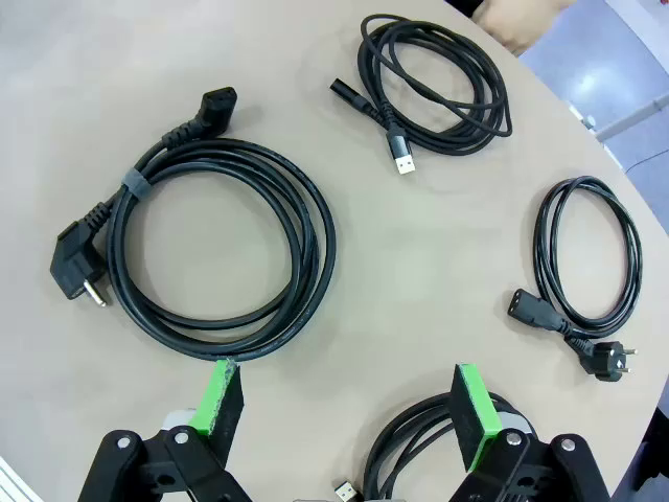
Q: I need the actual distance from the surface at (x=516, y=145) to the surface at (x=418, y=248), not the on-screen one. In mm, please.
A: 144 millimetres
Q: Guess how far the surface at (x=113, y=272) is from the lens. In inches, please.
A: 8.6 inches
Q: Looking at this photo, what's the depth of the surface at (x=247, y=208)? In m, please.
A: 0.256 metres
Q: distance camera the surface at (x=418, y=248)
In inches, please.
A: 10.8 inches
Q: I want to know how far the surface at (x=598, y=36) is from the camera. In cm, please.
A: 166.3 centimetres
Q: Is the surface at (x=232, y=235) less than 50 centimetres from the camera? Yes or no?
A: Yes
